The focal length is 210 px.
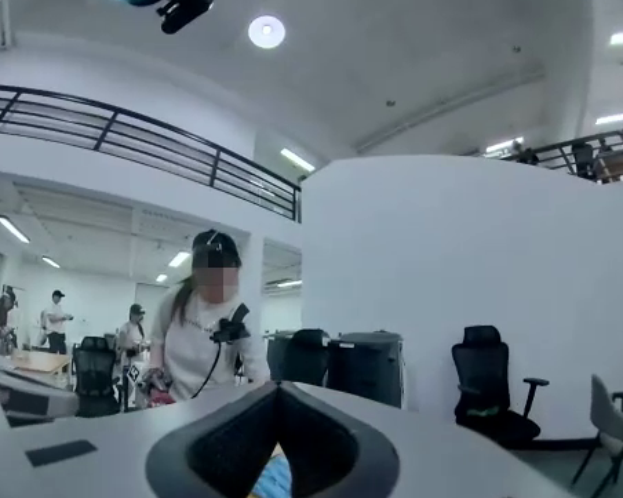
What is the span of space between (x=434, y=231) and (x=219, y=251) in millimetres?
2052

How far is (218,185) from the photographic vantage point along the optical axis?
8.770ft

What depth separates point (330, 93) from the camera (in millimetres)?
3817

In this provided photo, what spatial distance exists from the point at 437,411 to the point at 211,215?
10.253 ft

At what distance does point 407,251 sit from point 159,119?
356.0 cm

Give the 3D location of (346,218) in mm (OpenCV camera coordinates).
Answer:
(470, -407, 2807)

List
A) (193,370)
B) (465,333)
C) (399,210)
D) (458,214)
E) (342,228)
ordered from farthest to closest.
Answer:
(342,228), (399,210), (458,214), (465,333), (193,370)

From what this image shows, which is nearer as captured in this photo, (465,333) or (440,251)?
(465,333)

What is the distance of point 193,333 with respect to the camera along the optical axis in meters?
0.69

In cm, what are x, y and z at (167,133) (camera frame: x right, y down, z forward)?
(-183.4, -162.1, 224.1)

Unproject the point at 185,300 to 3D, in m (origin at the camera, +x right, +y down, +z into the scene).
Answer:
(-0.518, 0.202, 0.741)

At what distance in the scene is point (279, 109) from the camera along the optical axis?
380.0 centimetres

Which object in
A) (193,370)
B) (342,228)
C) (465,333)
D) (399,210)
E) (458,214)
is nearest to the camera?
(193,370)

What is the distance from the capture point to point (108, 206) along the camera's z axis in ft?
6.17

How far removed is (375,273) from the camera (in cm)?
231.2

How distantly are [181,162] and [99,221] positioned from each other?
1476 millimetres

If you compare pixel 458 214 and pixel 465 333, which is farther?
pixel 458 214

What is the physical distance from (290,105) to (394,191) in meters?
2.94

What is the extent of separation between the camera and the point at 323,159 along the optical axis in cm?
485.5

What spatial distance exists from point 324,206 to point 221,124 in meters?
2.18

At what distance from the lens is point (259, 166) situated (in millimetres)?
3279

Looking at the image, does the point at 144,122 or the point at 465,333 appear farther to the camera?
the point at 144,122

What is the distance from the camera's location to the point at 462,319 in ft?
5.26
